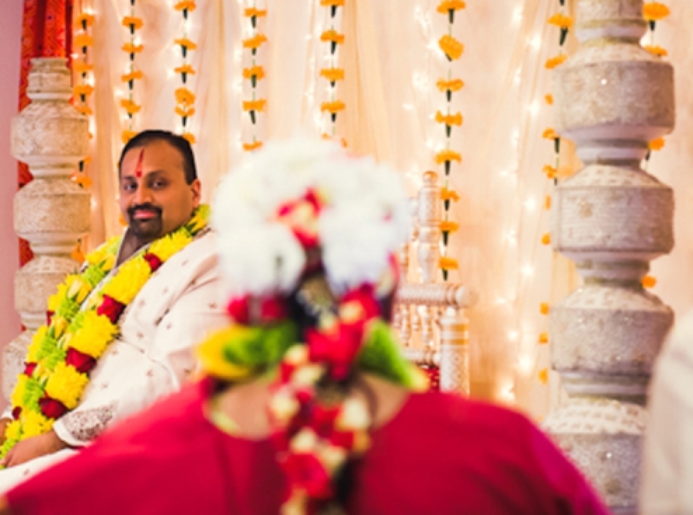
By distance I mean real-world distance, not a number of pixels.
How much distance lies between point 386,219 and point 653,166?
7.10ft

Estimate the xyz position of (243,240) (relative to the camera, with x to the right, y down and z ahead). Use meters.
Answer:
(-0.12, -0.02, 1.31)

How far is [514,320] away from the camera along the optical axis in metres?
3.59

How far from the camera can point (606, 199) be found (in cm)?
279

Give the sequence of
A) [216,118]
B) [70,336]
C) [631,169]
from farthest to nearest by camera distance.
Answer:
[216,118], [70,336], [631,169]

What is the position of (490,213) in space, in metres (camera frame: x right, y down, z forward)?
(0.49, -0.15, 3.70)

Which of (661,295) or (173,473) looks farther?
(661,295)

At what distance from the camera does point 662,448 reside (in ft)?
4.28

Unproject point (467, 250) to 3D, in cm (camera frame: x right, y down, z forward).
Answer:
(42, -2, 376)

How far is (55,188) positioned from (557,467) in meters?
3.61

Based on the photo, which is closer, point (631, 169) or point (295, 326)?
point (295, 326)

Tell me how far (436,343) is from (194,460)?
2472mm

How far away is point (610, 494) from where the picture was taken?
107 inches

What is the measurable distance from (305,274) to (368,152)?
282cm

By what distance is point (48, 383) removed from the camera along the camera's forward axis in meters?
3.32

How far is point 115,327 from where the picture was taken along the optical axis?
11.1 ft

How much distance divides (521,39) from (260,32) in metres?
1.34

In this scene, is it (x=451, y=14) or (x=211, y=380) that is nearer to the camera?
(x=211, y=380)

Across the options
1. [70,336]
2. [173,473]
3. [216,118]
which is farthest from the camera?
[216,118]

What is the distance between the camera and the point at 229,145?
469 cm

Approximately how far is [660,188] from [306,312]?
1.75m

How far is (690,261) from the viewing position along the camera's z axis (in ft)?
10.4

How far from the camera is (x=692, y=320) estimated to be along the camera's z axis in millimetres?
1311
